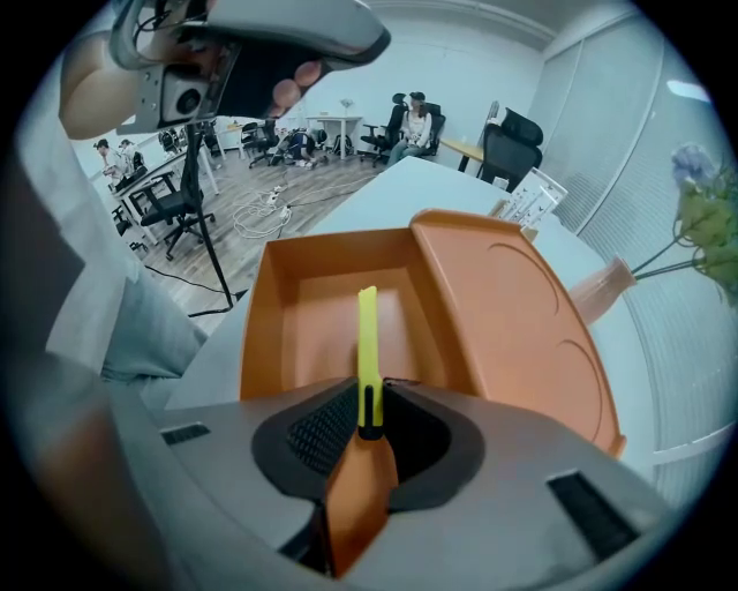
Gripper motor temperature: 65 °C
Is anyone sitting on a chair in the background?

Yes, someone is.

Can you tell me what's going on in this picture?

A gripper holds a slim yellow object over an open orange box on a pale table, with people and office chairs in the room behind.

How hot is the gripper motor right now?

65 °C

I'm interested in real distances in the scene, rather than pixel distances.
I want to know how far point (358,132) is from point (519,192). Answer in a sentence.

Measured in 3D, the distance from point (358,132) to point (519,192) is 145.1 in.

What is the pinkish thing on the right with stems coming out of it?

It is a vase holding flowers.

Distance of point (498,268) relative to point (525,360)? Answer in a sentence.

The vector from point (525,360) to point (498,268) has a length of 3.1 in.

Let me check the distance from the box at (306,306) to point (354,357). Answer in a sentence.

The Euclidean distance from the box at (306,306) to point (354,357) measures 2.6 in.

